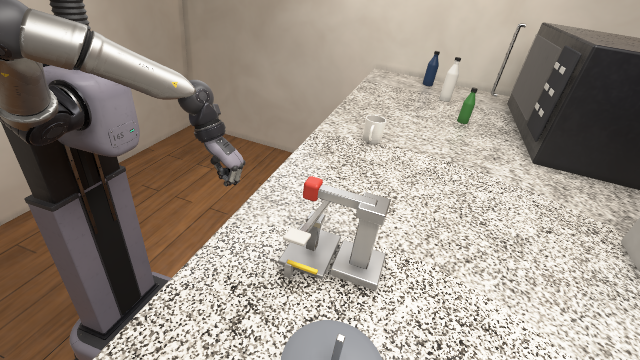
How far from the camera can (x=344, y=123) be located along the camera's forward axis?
1.55m

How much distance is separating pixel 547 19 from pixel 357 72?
48.59 inches

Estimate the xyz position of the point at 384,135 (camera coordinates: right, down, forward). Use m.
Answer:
(0.282, -0.195, 1.496)

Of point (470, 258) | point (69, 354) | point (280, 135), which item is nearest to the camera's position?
point (470, 258)

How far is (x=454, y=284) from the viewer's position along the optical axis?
0.81 meters

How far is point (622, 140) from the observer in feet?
4.23

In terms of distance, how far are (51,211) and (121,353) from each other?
59.8 centimetres

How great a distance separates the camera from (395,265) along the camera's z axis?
834 millimetres

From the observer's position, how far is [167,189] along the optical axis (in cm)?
245.3

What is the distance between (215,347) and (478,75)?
2.40 meters

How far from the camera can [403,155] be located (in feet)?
4.44

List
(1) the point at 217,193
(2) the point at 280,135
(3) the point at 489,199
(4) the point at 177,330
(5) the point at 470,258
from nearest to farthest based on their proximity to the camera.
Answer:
(4) the point at 177,330 → (5) the point at 470,258 → (3) the point at 489,199 → (1) the point at 217,193 → (2) the point at 280,135

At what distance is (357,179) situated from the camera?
3.784ft

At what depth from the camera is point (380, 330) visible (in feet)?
2.22

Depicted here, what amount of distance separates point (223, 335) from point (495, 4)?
241.5cm

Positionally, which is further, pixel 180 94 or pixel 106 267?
pixel 106 267

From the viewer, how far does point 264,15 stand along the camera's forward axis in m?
2.65

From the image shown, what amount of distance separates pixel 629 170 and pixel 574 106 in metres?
0.34

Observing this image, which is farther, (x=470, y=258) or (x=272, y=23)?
(x=272, y=23)

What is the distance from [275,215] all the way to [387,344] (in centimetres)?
43.7

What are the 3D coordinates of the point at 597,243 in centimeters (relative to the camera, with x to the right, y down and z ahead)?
(82.6, 18.9, 101.7)

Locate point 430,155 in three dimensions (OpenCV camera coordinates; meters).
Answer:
(0.447, -0.099, 1.384)

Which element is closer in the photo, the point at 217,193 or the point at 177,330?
the point at 177,330
